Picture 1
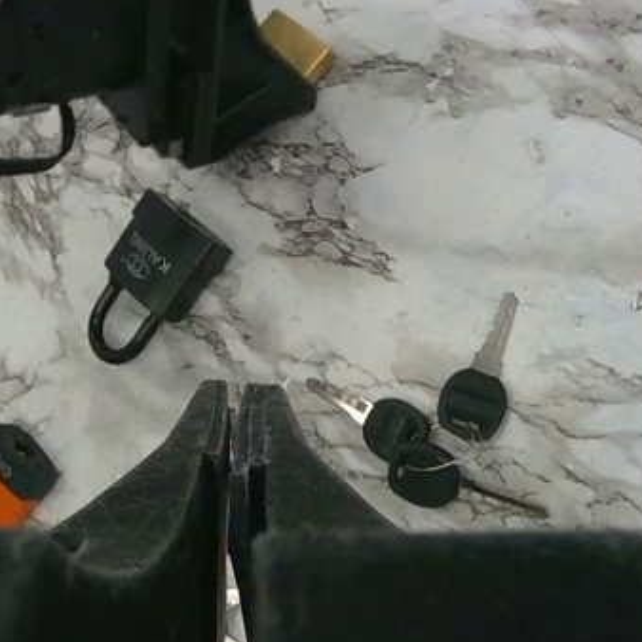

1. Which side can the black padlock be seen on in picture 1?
left
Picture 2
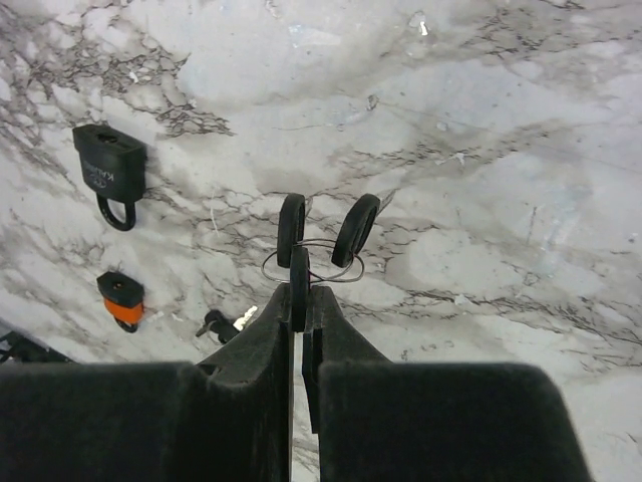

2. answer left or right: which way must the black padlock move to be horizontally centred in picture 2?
right
